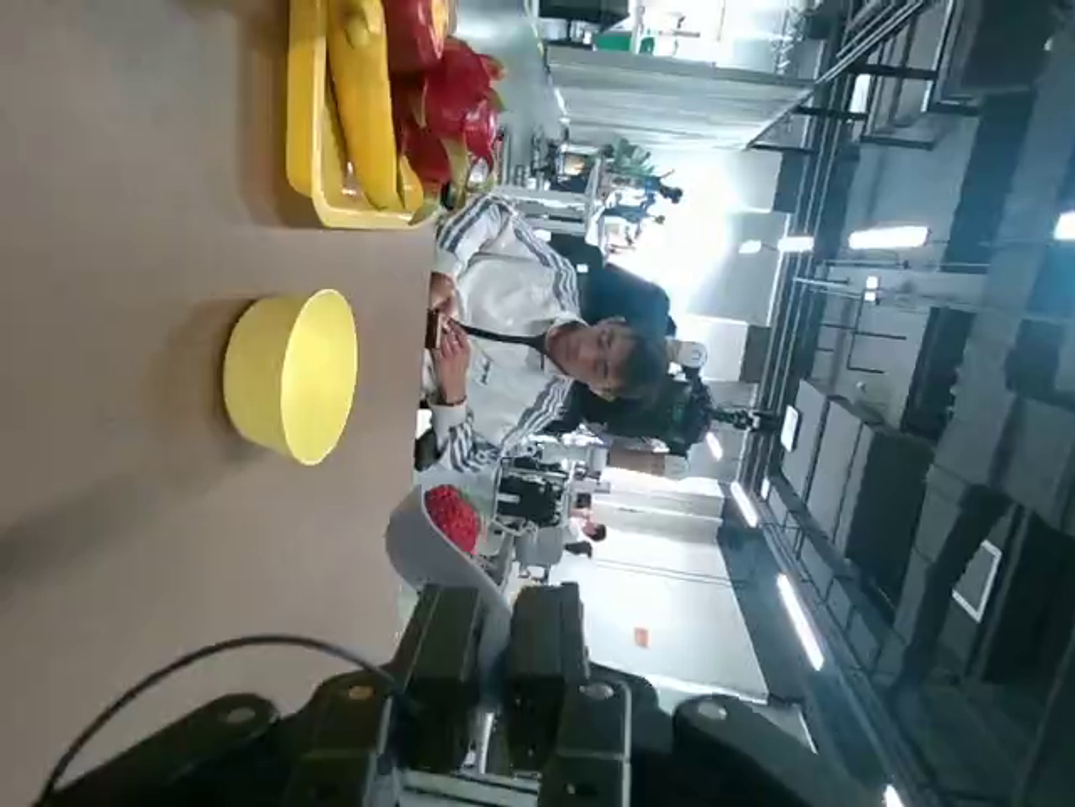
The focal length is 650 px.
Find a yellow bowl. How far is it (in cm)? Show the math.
Position in the image: (293, 328)
Edges: (290, 296), (290, 456)
Apparent size = 456 - 296 = 160 px
Physical size: about 10.0 cm
Depth = focal length * physical size / apparent size = 650 * 10.0 / 160 = 40.6 cm
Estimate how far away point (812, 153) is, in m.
5.919
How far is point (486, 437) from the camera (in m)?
1.565
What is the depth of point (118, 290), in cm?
30.8
